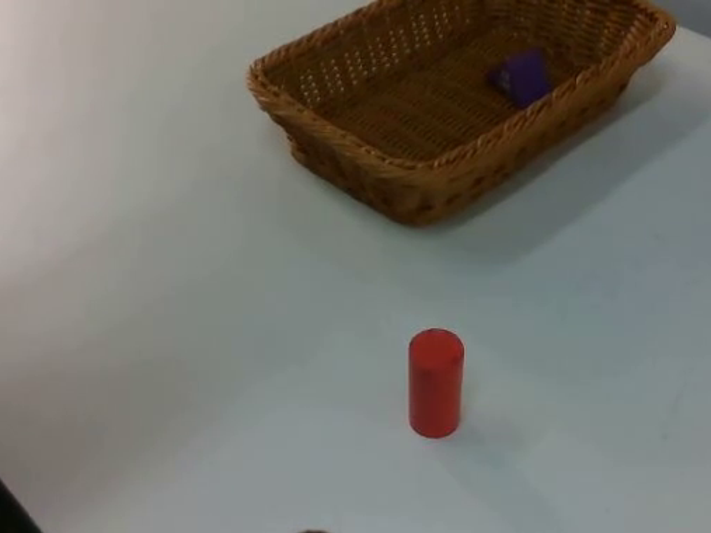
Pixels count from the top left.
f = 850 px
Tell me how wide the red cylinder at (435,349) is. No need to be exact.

3 centimetres

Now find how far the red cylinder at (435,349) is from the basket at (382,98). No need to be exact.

33 centimetres

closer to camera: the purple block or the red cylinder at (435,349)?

The red cylinder

